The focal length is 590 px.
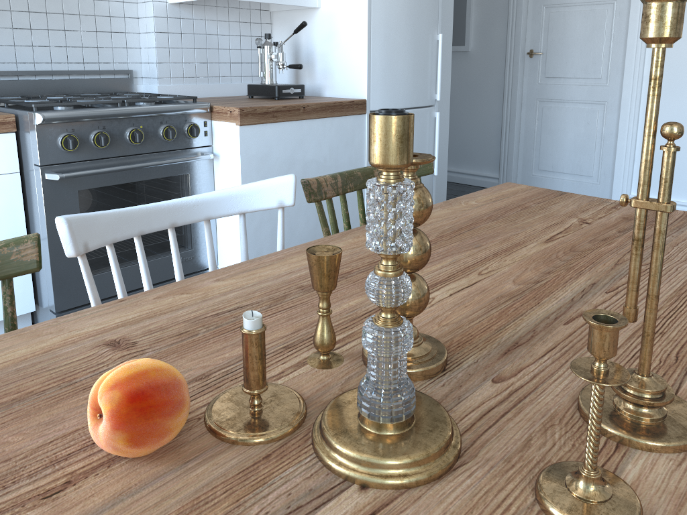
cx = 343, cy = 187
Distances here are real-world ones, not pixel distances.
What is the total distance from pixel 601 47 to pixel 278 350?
429cm

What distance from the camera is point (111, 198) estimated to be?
7.28 ft

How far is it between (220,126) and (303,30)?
0.95 meters

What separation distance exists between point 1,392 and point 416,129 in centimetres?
275

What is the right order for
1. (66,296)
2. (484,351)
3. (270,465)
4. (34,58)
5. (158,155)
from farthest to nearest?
1. (34,58)
2. (158,155)
3. (66,296)
4. (484,351)
5. (270,465)

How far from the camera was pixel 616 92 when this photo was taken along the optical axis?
4.31m

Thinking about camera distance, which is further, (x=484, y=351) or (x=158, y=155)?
(x=158, y=155)

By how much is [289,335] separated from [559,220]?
2.60 feet

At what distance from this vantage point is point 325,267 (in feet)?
2.16

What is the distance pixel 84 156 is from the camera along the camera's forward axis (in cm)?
212

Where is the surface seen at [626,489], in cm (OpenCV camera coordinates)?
(23, 24, 47)

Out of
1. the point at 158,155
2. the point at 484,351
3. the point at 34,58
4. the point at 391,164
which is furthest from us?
the point at 34,58

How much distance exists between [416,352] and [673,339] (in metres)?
0.35

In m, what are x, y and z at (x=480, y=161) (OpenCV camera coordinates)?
(1.18, -0.22, 5.10)

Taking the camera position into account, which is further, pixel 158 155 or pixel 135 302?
pixel 158 155

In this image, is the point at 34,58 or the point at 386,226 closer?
the point at 386,226

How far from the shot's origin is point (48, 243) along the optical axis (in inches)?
81.4

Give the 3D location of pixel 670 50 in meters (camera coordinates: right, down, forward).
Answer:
(2.21, -0.92, 3.98)

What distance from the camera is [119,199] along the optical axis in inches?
88.3

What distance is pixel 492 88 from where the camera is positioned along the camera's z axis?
492 cm

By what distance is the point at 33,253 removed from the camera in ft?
2.65

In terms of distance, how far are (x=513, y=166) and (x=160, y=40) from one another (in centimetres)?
311

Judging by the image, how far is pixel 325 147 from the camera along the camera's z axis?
9.06ft
